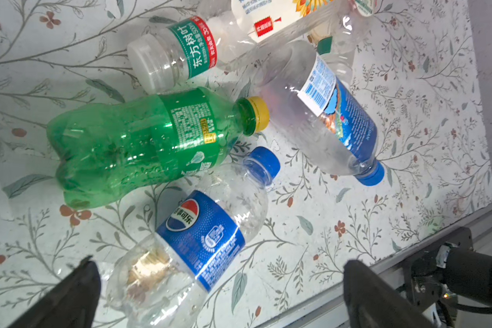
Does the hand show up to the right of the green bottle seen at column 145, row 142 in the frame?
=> yes
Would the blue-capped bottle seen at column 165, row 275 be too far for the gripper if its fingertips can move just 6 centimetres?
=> yes
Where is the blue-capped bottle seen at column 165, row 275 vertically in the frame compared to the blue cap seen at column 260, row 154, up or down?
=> down
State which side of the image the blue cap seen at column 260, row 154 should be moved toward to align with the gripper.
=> left
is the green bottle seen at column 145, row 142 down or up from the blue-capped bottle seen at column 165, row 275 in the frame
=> up
